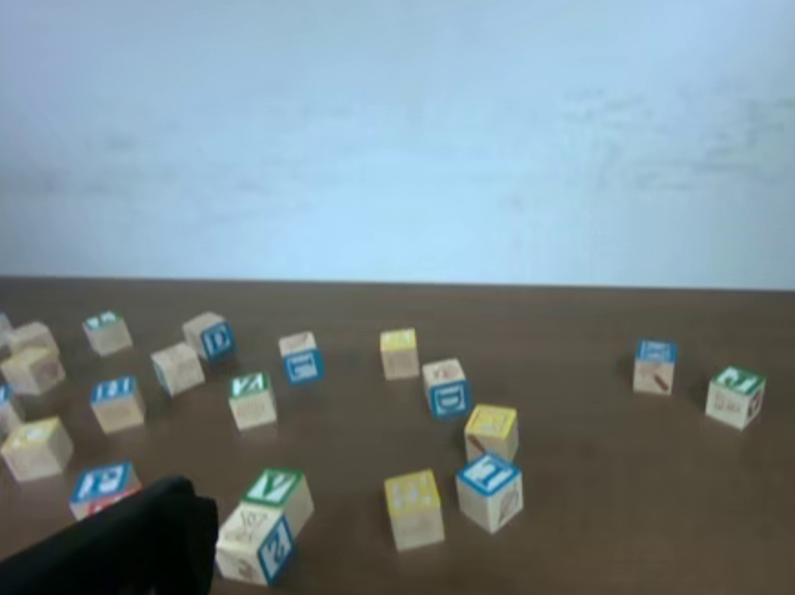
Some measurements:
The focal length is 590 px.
Exceeds 10 cm in width: the wooden cube at pixel 490,497?
(A) Yes
(B) No
Answer: (B) No
From the camera, how far is the wooden cube at pixel 490,497?
(A) 74.4 cm
(B) 35.6 cm
(C) 155.4 cm
Answer: (B) 35.6 cm
